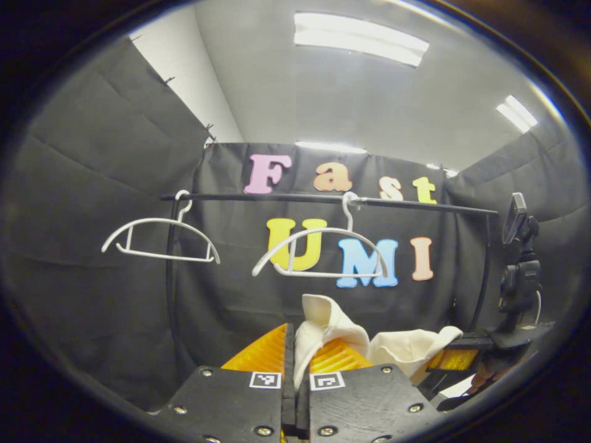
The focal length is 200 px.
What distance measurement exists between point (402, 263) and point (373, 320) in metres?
0.382

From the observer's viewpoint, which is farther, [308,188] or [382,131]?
[382,131]

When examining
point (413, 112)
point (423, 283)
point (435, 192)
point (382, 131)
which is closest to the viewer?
point (423, 283)

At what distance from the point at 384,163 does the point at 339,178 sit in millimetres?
352

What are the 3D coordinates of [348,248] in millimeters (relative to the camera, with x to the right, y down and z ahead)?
(282, 167, 1017)

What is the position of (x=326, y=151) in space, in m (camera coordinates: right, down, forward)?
(0.212, -0.547, 1.253)

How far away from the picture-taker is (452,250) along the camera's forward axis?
926 mm

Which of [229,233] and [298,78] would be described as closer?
[229,233]

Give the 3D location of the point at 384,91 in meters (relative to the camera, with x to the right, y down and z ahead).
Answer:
(1.116, -1.858, 1.759)

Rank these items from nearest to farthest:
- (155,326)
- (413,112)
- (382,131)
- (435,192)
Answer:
(155,326), (435,192), (413,112), (382,131)

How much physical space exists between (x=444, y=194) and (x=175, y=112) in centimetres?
197.7

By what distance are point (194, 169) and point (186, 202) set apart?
83.0 centimetres

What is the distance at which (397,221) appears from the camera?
102.8 centimetres

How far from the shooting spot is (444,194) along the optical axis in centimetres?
112.0

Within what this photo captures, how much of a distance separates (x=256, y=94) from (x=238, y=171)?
1.880 metres

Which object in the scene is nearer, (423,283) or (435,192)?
(423,283)

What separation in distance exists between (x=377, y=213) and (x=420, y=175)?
0.507m

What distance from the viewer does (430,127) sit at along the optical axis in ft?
6.371

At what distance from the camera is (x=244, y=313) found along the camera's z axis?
85.1 centimetres

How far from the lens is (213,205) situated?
3.505 feet

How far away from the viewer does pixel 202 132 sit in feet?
4.126

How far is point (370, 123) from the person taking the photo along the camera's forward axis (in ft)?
7.815

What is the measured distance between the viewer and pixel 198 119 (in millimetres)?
1201
